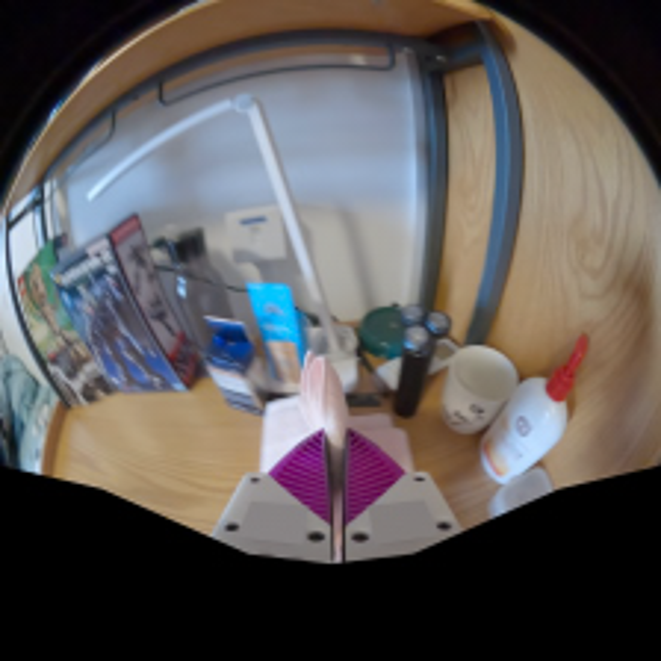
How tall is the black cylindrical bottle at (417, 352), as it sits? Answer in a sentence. The black cylindrical bottle at (417, 352) rises 0.152 m from the table.
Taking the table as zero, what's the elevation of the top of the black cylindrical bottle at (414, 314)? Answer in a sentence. Measured up from the table, the highest point of the black cylindrical bottle at (414, 314) is at 0.161 m.
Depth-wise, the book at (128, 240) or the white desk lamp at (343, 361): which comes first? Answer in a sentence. The book at (128, 240) and the white desk lamp at (343, 361) differ in depth, and the closer of them is the book.
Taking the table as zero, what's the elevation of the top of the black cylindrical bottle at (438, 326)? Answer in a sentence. Measured up from the table, the highest point of the black cylindrical bottle at (438, 326) is at 0.162 m.
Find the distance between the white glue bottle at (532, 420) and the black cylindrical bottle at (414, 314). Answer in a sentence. The distance from the white glue bottle at (532, 420) to the black cylindrical bottle at (414, 314) is 0.174 m.
